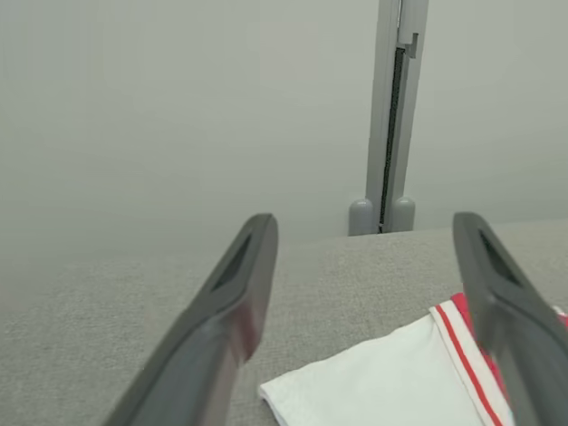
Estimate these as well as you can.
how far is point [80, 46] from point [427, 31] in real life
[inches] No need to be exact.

approx 18 inches

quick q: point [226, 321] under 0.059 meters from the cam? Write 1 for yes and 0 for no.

0

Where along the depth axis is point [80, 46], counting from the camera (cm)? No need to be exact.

Looks like 59 centimeters.

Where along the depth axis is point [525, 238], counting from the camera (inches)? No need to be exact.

Approximately 15 inches.

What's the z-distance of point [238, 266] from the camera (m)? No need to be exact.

Its depth is about 0.09 meters.

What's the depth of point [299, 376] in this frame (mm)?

Roughly 255 millimeters.

